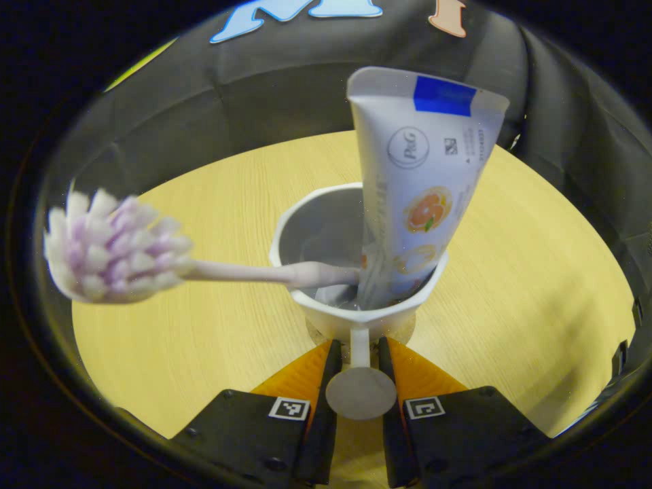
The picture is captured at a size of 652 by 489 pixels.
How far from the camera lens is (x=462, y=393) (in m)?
0.055

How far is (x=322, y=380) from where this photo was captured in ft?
0.291

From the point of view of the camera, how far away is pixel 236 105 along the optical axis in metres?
0.370

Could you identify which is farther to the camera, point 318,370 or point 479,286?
point 479,286

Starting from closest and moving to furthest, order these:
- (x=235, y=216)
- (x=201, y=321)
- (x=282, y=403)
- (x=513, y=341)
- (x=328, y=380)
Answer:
(x=282, y=403) < (x=328, y=380) < (x=513, y=341) < (x=201, y=321) < (x=235, y=216)

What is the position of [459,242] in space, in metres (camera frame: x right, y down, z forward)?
(0.177, -0.004, 0.252)

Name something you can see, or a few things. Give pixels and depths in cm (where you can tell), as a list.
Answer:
- white cup (354, 235)
- white toothpaste tube (425, 184)
- wooden desktop (530, 292): 18.9 cm
- toothbrush (259, 272)

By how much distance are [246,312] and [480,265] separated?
29.6 cm

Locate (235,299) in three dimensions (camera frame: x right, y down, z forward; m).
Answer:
(-0.112, 0.073, 0.242)

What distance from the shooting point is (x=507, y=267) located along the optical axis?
0.216 meters

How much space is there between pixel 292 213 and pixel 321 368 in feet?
0.348

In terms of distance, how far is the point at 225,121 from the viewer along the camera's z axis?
39.6cm

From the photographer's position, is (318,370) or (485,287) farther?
(485,287)

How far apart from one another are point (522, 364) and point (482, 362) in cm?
6.8

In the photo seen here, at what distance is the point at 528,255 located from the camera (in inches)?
8.65

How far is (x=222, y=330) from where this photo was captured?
0.717ft

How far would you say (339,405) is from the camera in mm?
66

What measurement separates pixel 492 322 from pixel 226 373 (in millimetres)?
313
